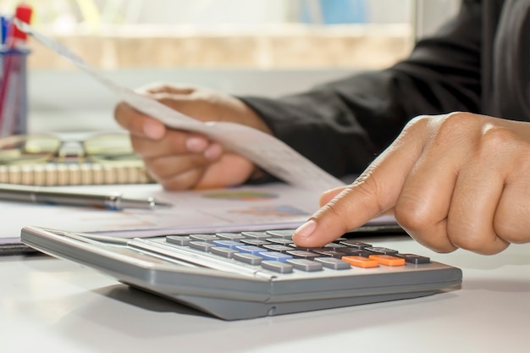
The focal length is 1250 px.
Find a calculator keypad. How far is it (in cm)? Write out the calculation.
Position in the image: (292, 255)
Edge pixels: (165, 239), (429, 262)
Size in pixels = √((429 - 165)² + (262 - 239)²) = 265 px
Real size ≈ 12.3 cm
Depth = focal length × real size / size in pixels = 1250 × 12.3 / 265 = 58.0 cm
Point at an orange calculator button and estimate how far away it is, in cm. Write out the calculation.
Position in the image: (361, 261)
Edge pixels: (342, 258), (378, 264)
Size in pixels = √((378 - 342)² + (264 - 258)²) = 36 px
Real size ≈ 1.7 cm
Depth = focal length × real size / size in pixels = 1250 × 1.7 / 36 = 59.0 cm
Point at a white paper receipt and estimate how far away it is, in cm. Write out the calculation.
Position in the image: (214, 130)
Edge pixels: (16, 24), (336, 186)
Size in pixels = √((336 - 16)² + (186 - 24)²) = 359 px
Real size ≈ 23.5 cm
Depth = focal length × real size / size in pixels = 1250 × 23.5 / 359 = 81.8 cm
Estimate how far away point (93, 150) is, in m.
1.078
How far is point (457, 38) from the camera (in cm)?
109.2
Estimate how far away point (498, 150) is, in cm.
58.0
